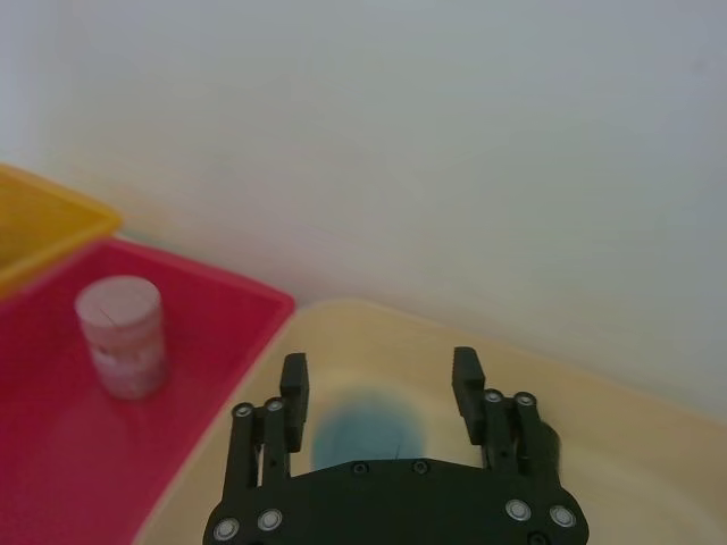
- Tell me the distance from the viewpoint to point (479, 152). In centimetres, please.
= 30.9
- What depth does the camera see the pink-capped translucent jar at (123, 336) at? In centimetres, please.
= 28.1
- Between the blue-capped jar at (364, 429) and the pink-capped translucent jar at (123, 336), how far is it? In centimetres, please.
= 18.1
- Could you work out the distance between the red bin at (69, 453) and point (329, 308)? In centimetres, please.
= 19.5
